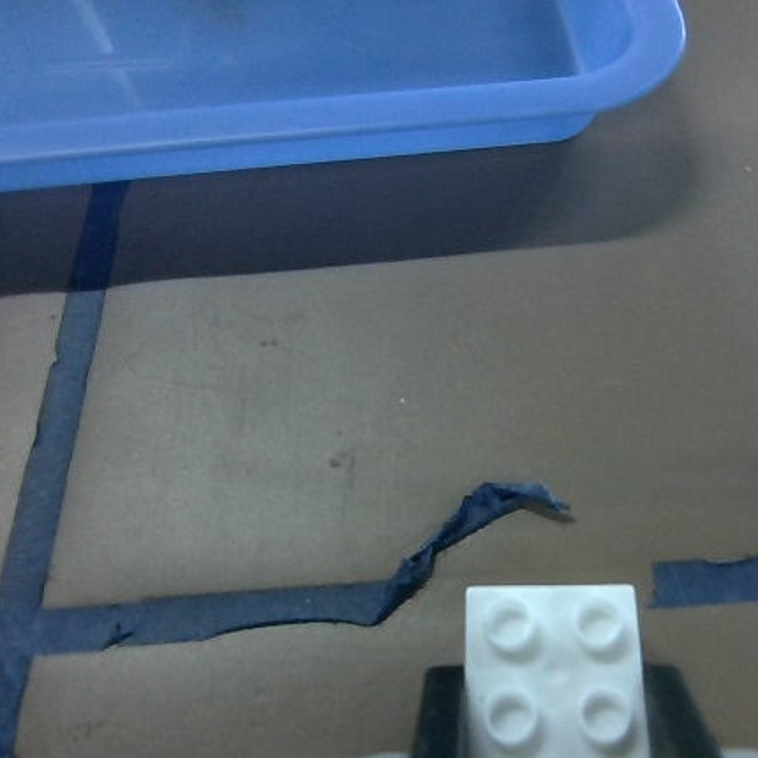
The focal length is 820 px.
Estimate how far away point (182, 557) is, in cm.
18.0
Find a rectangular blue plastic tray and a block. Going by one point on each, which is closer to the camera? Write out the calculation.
Rectangular blue plastic tray: pixel (52, 92), depth ≈ 25.5 cm
Block: pixel (552, 653), depth ≈ 14.6 cm
Comparison: 14.6 < 25.5
Closer: block
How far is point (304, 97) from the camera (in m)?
0.254
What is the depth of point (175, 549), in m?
0.181
